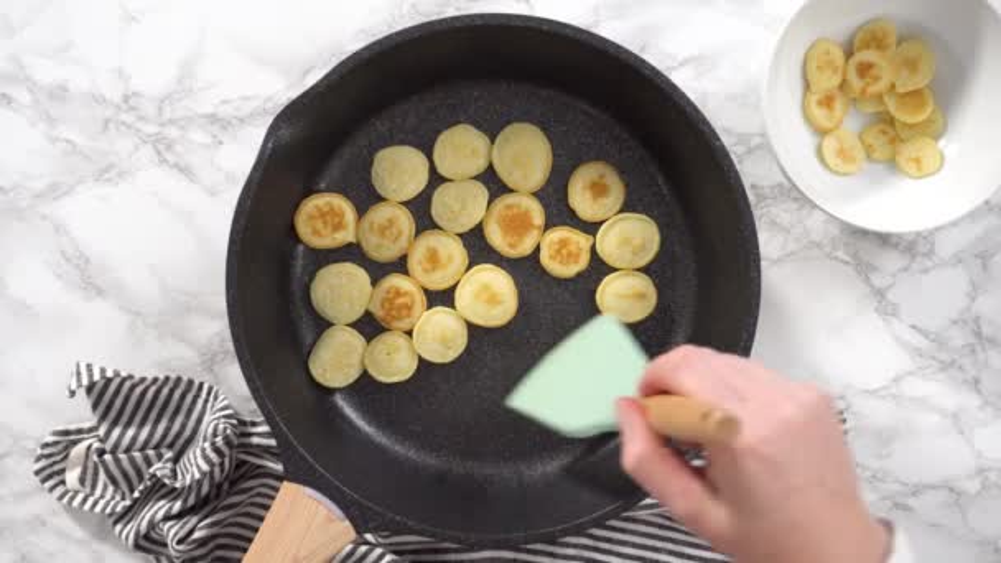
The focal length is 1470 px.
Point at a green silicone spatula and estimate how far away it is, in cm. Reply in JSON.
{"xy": [603, 381], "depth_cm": 73.5}
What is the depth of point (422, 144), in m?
0.83
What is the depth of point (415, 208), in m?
0.83
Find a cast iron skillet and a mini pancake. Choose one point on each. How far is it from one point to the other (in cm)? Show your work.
Cast iron skillet: pixel (458, 405), depth ~ 82.8 cm
Mini pancake: pixel (522, 157), depth ~ 81.6 cm
Offset in the image plane ~ 14.4 cm
Depth offset = 82.8 - 81.6 = 1.2 cm
Total distance = sqrt(offset in the image plane**2 + depth offset**2) = sqrt(14.4**2 + 1.2**2) = 14.4 cm
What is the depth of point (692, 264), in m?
0.83
